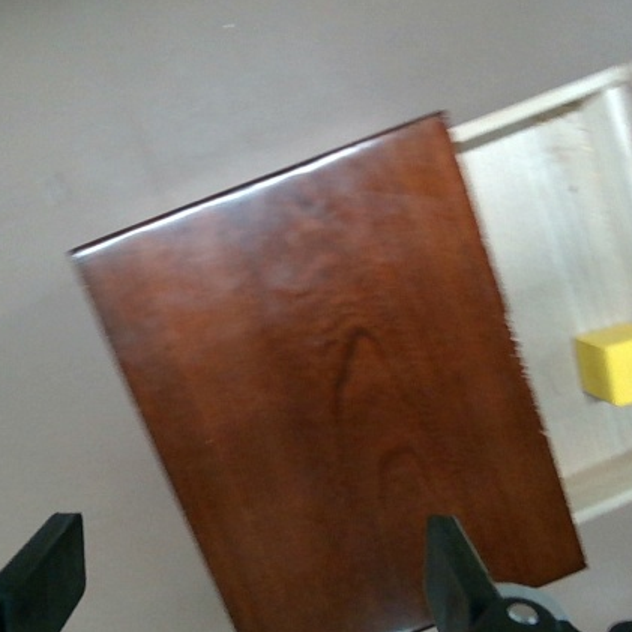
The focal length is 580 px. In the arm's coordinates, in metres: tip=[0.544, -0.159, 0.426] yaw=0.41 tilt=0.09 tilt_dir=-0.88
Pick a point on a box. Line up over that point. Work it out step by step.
Box: at (319, 379)
Going straight down, the gripper lands at: (269, 345)
Gap right in the image ≈ 0.033 m
Gap up in the image ≈ -0.023 m
Image right, in the arm's axes = (cos(yaw), sin(yaw)) = (cos(0.41), sin(0.41)) = (0.917, 0.399)
Image up, in the arm's axes = (-sin(yaw), cos(yaw)) = (-0.399, 0.917)
Move = gap right * image right + gap up * image up = 0.033 * (0.917, 0.399) + (-0.023) * (-0.399, 0.917) = (0.039, -0.008) m
New position = tip + move = (0.544, -0.159) + (0.039, -0.008) = (0.583, -0.167) m
Length of the move = sqrt(0.039^2 + (-0.008)^2) = 0.040 m
Lined up before moving (within 0.02 m)? 0.040 >= 0.02, so no
